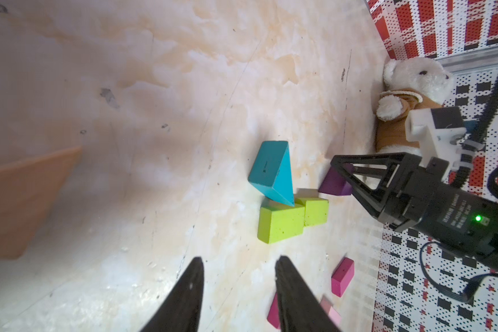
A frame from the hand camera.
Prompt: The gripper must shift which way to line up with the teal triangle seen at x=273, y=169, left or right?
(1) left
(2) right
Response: (2) right

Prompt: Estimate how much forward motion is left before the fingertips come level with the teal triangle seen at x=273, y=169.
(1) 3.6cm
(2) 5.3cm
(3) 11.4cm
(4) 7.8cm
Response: (4) 7.8cm

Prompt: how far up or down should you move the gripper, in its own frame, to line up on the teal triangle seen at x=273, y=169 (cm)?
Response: 0.7cm up

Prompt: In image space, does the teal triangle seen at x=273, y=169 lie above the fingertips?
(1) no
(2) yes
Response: (2) yes

